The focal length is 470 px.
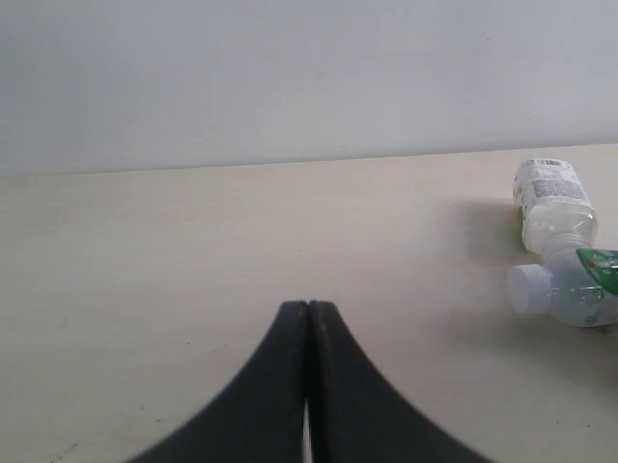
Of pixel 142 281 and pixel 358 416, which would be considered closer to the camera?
pixel 358 416

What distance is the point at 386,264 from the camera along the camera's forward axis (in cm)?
47.9

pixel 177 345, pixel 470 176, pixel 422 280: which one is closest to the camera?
pixel 177 345

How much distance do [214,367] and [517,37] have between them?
0.60 m

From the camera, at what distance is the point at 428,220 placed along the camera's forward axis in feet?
1.82

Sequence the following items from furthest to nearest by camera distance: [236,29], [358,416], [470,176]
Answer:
[470,176], [236,29], [358,416]

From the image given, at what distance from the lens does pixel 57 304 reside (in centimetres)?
43.0

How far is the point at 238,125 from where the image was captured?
672 mm

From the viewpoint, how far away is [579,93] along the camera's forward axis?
73.2 centimetres

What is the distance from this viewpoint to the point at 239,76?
2.091 ft

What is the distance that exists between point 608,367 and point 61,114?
0.66 metres

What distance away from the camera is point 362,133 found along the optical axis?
0.71m

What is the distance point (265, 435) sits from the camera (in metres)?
0.06

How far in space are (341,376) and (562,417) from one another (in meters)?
0.32

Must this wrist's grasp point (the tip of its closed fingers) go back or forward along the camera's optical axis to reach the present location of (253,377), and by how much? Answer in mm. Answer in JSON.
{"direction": "back", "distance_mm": 39}

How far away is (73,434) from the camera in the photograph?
1.046 feet

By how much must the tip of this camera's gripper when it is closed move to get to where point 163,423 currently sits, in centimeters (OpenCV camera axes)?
(-9.9, 11.3, 20.5)

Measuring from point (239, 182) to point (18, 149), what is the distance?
29.8cm

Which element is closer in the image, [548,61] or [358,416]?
[358,416]

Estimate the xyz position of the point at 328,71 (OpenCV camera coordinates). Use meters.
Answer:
(0.029, -0.190, 0.653)

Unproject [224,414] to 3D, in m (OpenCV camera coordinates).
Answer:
(-0.012, 0.030, 0.069)

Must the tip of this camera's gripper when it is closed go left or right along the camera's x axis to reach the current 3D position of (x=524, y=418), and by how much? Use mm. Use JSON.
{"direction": "right", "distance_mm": 146}

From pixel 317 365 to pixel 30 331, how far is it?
1.294ft

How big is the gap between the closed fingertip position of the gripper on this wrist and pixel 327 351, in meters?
0.03

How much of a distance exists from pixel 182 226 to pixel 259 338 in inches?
8.07

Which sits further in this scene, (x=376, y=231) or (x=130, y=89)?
(x=130, y=89)

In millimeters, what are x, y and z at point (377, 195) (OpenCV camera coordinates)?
(90, -19, 610)
